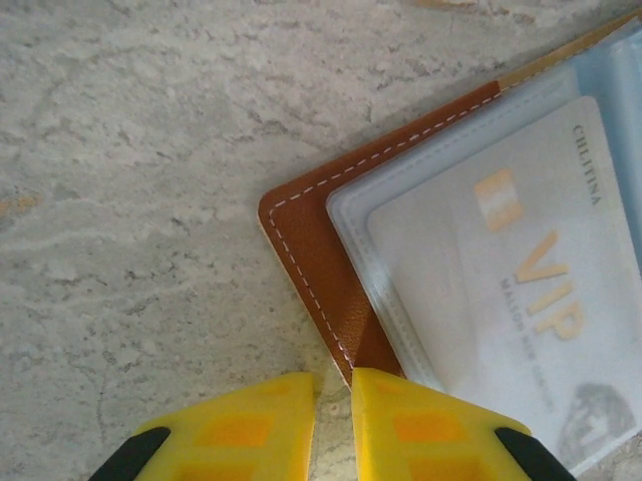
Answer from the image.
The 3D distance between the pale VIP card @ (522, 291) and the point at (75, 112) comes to 0.095 meters.
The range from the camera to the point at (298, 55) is 0.077 meters.
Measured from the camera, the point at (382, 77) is 0.081 meters away.
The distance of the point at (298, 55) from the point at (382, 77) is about 0.018 meters.
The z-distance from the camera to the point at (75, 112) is 0.070 meters.
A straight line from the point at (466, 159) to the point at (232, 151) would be 0.047 meters long.
